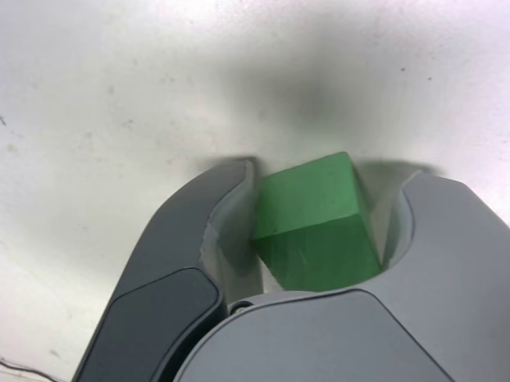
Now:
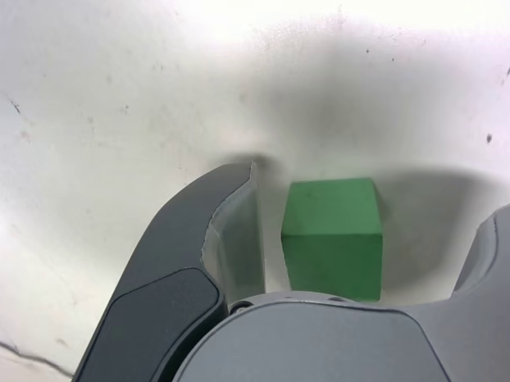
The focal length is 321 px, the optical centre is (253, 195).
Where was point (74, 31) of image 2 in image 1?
[69, 39]
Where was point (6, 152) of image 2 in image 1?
out of view
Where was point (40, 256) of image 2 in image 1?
[30, 272]
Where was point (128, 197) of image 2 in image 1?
[129, 214]
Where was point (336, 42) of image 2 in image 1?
[368, 58]
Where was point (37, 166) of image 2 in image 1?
[26, 182]
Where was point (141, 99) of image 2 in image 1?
[146, 114]
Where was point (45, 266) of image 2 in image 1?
[36, 282]
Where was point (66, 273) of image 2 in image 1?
[60, 288]
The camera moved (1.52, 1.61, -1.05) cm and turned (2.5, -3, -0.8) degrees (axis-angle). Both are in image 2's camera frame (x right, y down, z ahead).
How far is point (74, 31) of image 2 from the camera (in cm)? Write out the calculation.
In image 1: (69, 39)
Lens distortion: small
With the camera's turn undone = (69, 39) rotated by (-2.5, 3, 0.8) degrees = (96, 58)
Shift in y = 58 - 31 = 27 px
Pixels from centre = 58 - 195 = -137 px
Depth = (focal length * move down - pixels from centre * move ahead) / shift = (321 * 1.61 - (-137) * (-1.05)) / 27 = (516.81 - 143.85) / 27 = 372.96 / 27 = 13.8 cm
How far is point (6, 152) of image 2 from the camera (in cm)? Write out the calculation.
In image 1: out of view, so can't triangulate
Depth ≈ 19.1 cm
